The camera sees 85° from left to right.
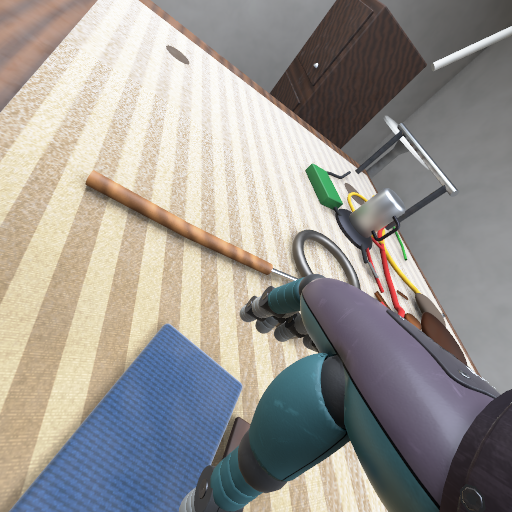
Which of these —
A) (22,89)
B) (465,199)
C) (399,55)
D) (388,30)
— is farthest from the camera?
(465,199)

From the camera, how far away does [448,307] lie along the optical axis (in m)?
2.142

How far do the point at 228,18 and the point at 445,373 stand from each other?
9.082 ft

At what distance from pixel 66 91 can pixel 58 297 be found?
349 millimetres

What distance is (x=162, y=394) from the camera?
0.271 metres

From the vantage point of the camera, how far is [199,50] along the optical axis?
2.960 ft

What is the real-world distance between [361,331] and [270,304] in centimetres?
8.6

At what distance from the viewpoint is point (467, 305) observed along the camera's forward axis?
2048 millimetres

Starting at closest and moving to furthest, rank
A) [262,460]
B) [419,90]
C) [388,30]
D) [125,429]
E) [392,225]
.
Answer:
[262,460] → [125,429] → [392,225] → [388,30] → [419,90]

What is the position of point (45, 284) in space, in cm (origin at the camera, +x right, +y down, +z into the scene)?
(-20.4, 2.8, 27.1)

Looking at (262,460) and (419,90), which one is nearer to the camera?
(262,460)

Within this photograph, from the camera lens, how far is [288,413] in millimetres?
91

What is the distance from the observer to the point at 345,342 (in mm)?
93

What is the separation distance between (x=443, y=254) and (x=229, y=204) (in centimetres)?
235.5

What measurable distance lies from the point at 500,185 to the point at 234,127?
234.0 centimetres

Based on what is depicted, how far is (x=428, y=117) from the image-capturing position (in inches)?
108.43

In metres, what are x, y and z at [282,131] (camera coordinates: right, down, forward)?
(0.093, -0.435, 0.976)

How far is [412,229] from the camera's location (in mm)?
2551

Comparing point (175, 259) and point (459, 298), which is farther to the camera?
point (459, 298)

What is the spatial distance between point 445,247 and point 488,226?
311 mm

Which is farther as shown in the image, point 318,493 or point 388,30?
point 388,30

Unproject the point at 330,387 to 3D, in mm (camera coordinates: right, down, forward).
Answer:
(23, 41, 88)

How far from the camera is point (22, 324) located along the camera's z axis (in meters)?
0.243
